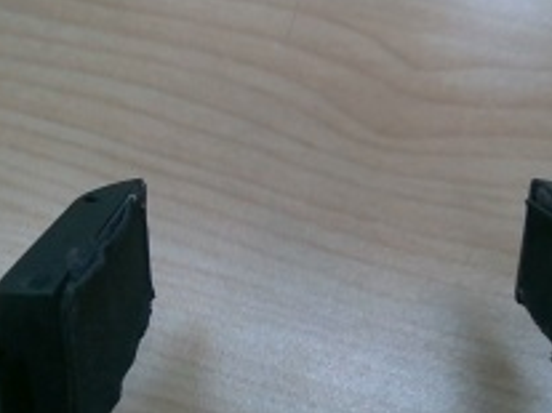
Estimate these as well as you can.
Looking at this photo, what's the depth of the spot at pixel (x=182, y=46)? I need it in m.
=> That's 0.164 m.
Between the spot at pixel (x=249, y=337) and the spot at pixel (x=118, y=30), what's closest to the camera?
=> The spot at pixel (x=249, y=337).
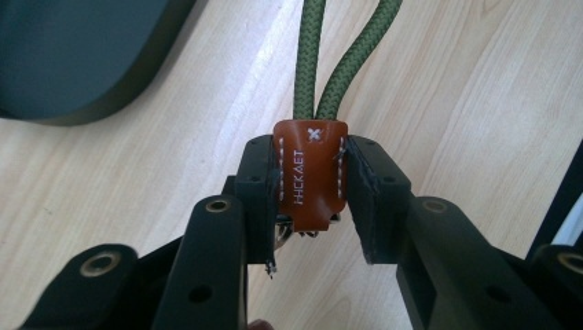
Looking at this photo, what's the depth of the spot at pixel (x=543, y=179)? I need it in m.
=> That's 0.207 m.
